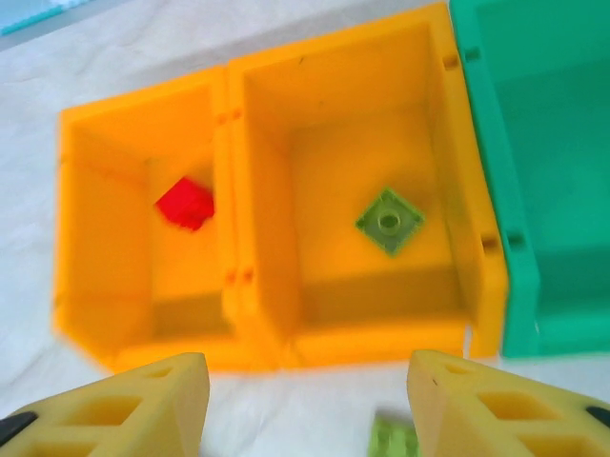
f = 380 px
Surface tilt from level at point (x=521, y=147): 1 deg
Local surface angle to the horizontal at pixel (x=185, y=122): 87 deg
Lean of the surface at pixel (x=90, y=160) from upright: 2 deg
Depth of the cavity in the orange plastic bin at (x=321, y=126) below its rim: 75 mm
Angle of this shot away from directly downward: 18 deg
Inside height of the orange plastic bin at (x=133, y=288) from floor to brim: 76 mm
